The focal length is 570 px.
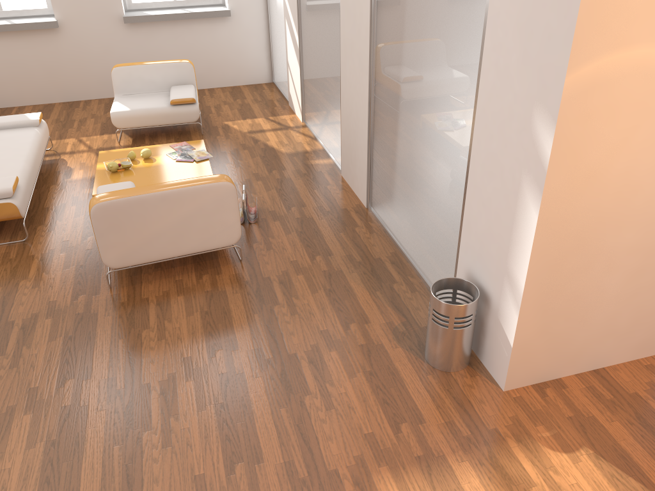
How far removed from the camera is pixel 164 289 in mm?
3761

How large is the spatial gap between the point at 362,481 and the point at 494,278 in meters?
1.16

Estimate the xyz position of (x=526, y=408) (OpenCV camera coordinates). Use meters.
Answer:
(0.99, 0.81, 2.83)

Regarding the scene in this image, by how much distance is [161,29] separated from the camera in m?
7.31

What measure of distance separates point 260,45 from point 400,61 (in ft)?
15.3

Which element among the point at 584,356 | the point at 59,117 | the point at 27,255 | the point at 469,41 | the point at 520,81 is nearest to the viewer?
the point at 520,81

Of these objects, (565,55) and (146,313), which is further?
(146,313)

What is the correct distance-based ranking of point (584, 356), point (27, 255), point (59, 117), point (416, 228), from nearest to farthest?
point (584, 356)
point (416, 228)
point (27, 255)
point (59, 117)

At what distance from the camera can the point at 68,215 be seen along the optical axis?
468 cm

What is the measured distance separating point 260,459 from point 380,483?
55cm

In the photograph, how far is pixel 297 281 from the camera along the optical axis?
381 centimetres

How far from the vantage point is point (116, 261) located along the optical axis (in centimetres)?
364

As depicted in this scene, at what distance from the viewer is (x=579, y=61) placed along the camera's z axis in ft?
6.81

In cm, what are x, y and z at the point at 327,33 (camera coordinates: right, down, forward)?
(0, -189, 505)

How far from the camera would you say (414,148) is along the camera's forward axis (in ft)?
11.8

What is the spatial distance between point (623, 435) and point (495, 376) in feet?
2.08

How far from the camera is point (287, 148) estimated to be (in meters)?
5.87

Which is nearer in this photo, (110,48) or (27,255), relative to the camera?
(27,255)

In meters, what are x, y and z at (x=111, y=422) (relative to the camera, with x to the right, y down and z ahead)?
(-1.06, 0.87, 2.80)

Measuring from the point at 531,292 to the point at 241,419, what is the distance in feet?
4.98

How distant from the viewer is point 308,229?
4406mm

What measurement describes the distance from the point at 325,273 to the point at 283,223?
80cm

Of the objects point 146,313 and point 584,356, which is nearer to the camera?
point 584,356
